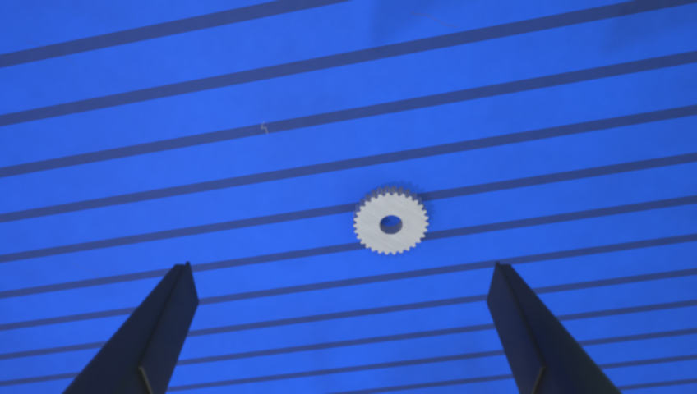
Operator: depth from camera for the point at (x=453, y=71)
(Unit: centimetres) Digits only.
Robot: 20.8
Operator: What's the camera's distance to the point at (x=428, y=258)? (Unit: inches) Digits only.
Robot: 10.5
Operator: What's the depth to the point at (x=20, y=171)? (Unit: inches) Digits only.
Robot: 9.3
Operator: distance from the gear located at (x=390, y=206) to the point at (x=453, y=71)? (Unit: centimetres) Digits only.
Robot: 7.5
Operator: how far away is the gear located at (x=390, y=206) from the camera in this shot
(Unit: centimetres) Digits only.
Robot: 23.7
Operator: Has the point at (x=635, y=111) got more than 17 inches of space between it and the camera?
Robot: Nope
